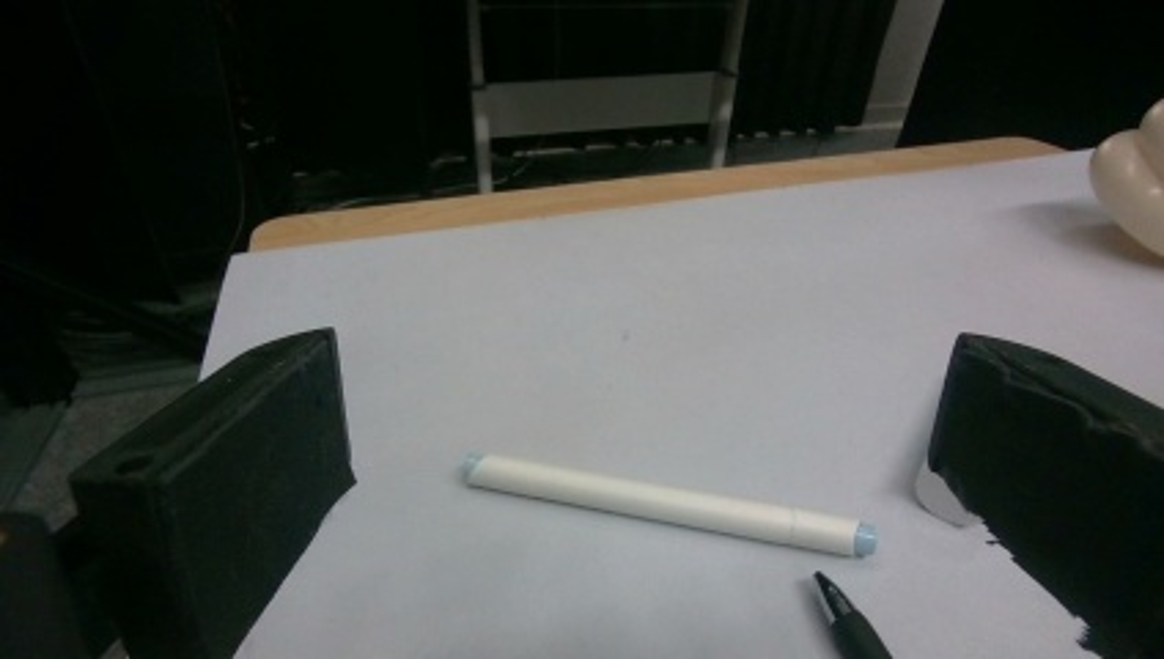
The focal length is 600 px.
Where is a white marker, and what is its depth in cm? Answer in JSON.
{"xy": [665, 503], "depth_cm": 21.3}
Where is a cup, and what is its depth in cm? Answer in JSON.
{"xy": [1132, 171], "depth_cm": 37.9}
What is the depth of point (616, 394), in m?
0.27
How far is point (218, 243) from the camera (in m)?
1.29
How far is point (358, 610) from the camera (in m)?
0.19
